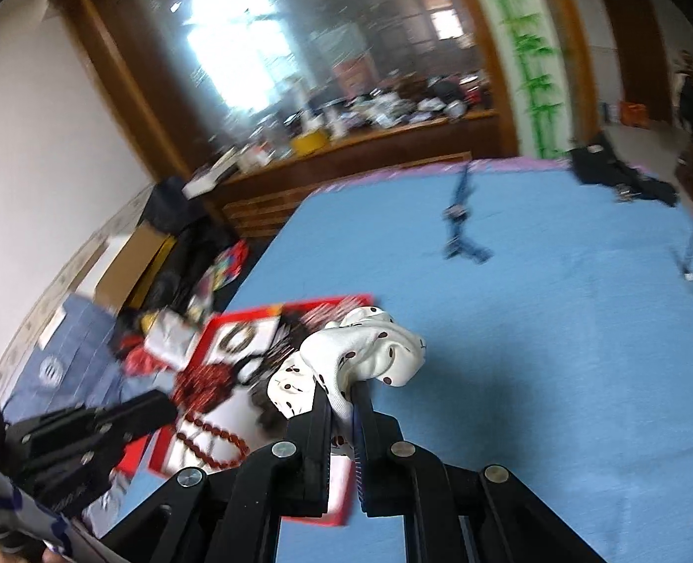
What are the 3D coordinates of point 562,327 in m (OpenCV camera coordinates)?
(0.237, 0.044, 0.269)

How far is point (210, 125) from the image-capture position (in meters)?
1.17

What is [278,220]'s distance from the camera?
112.5 cm

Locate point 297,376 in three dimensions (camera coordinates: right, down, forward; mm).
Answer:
(-19, 36, 111)

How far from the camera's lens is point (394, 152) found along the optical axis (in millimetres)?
787

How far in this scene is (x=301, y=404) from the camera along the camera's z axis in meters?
0.10

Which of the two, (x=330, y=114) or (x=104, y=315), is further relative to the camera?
(x=104, y=315)

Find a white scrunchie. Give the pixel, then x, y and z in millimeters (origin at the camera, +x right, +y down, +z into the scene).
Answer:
[357, 355], at (4, 27, 109)

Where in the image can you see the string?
(216, 439)

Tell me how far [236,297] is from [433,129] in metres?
0.64

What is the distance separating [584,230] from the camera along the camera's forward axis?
355 millimetres

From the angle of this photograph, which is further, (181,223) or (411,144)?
(181,223)

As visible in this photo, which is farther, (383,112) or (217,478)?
(383,112)

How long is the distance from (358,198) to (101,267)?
121.4cm

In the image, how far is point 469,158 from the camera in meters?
0.74

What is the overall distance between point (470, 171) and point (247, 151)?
72.6 centimetres

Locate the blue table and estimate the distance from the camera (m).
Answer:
(565, 365), 0.237 m

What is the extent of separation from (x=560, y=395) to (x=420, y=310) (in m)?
0.20

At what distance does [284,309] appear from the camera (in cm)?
39.5

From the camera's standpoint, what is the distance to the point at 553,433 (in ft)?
0.65
